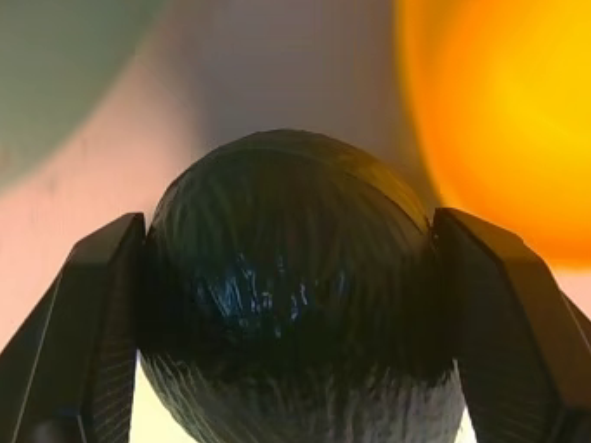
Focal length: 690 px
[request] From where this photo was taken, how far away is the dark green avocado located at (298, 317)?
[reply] approximately 4.0 in
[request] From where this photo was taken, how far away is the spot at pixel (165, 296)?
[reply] approximately 4.3 in
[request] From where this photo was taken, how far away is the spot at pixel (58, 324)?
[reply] approximately 3.5 in
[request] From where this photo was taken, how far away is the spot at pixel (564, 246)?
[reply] approximately 8.1 in
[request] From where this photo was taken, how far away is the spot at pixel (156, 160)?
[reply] approximately 6.1 in
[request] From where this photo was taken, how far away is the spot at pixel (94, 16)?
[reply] approximately 5.2 in
